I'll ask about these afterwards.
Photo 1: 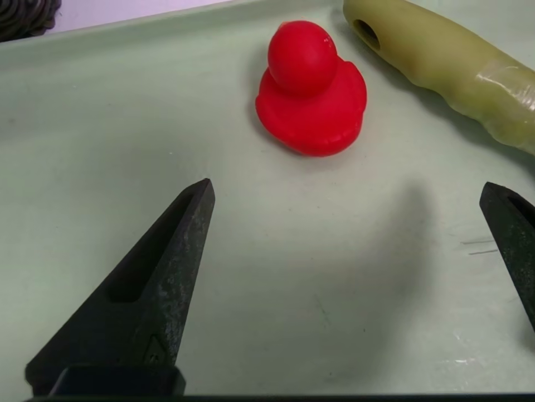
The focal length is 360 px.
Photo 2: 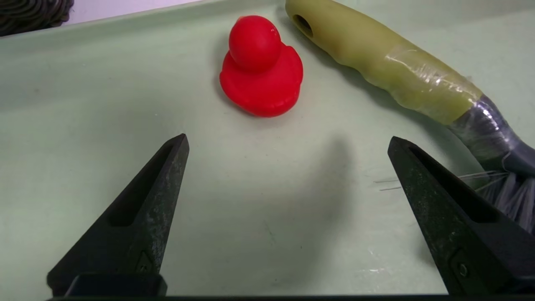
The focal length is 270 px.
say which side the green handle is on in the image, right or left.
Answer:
right
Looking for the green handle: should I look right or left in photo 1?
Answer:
right
